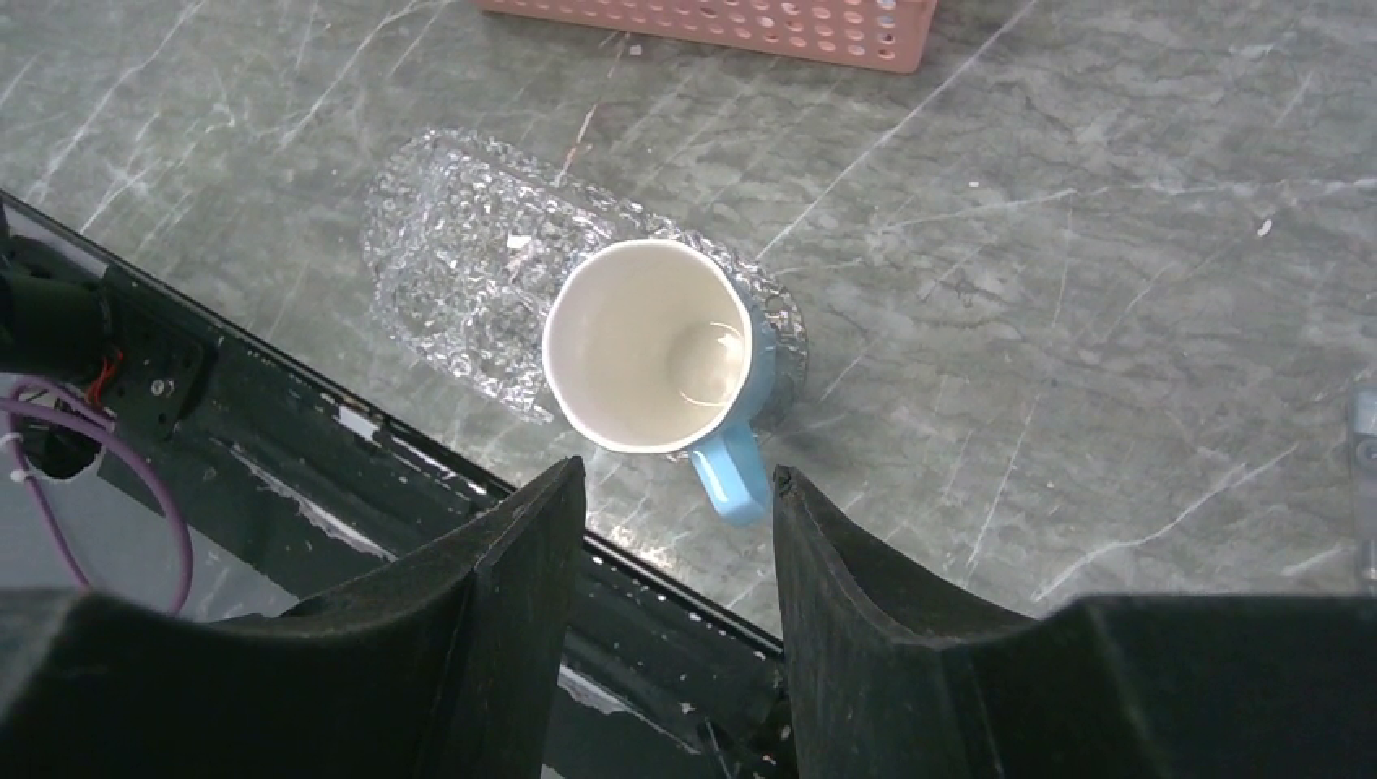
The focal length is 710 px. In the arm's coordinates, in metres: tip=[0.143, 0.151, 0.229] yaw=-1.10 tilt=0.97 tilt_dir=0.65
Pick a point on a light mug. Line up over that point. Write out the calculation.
Light mug: at (656, 356)
Where the gripper would land: (806, 453)
Gap right in the picture ~ -0.071 m
Gap up in the picture ~ 0.050 m
Picture right, in the arm's axes = (cos(yaw), sin(yaw)) = (cos(-1.10), sin(-1.10)) = (0.454, -0.891)
Picture up, in the arm's axes = (-sin(yaw), cos(yaw)) = (0.891, 0.454)
Move = gap right * picture right + gap up * picture up = -0.071 * (0.454, -0.891) + 0.050 * (0.891, 0.454) = (0.012, 0.086) m
Goal = tip + move = (0.143, 0.151) + (0.012, 0.086) = (0.155, 0.237) m
Distance to move = sqrt(0.012**2 + 0.086**2) = 0.087 m
Lined up before moving (within 0.02 m)? 0.087 >= 0.02, so no
